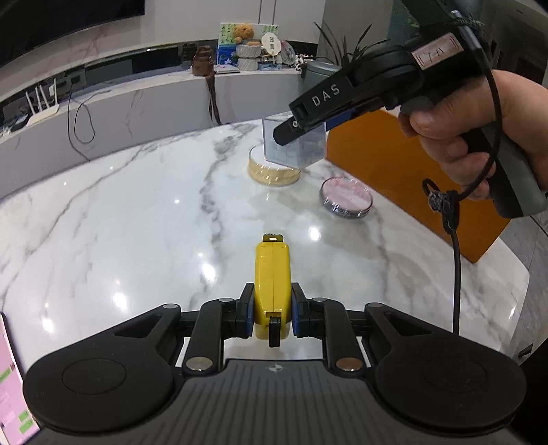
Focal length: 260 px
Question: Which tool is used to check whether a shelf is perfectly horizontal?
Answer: A spirit level

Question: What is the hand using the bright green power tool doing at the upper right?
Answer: The tool-like device at the upper right is black, not bright green, and a hand is gripping it.

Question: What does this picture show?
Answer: A black gripper holds a small yellow object over a white marble-patterned table, while a hand at the upper right holds a black device near a few rolls of tape and an orange-brown box.

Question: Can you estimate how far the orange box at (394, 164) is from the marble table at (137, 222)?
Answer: 13.1 in.

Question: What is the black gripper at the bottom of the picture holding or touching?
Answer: Its fingertips are closed around a small yellow object.

